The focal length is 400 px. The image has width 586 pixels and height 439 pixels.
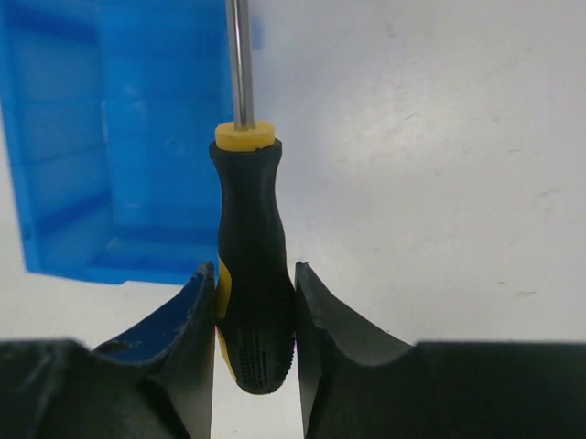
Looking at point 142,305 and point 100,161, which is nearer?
point 100,161

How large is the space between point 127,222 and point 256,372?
0.280m

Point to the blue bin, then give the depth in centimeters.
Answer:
[57,155], 27.8 centimeters

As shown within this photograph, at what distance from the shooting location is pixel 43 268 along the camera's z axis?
27.3 centimetres

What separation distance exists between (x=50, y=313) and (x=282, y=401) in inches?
10.56

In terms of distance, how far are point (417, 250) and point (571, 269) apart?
136 mm

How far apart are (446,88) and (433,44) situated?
0.116 feet

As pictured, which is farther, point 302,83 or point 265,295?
point 302,83

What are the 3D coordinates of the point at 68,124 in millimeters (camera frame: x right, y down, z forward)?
(-172, -72, 289)

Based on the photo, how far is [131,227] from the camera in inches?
14.40

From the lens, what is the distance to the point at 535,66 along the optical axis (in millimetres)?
319

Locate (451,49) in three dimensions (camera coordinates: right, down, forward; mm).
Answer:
(123, -132, 317)

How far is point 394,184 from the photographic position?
34.8 cm

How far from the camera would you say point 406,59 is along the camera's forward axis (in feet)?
1.048

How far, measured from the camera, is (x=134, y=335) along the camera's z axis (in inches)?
3.04

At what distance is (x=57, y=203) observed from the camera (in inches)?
11.10

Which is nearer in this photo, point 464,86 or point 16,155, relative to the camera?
point 16,155

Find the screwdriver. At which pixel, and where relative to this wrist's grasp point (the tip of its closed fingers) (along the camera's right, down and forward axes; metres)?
[251, 247], offset (0.000, -0.011, -0.030)

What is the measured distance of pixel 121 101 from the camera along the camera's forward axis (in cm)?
33.4
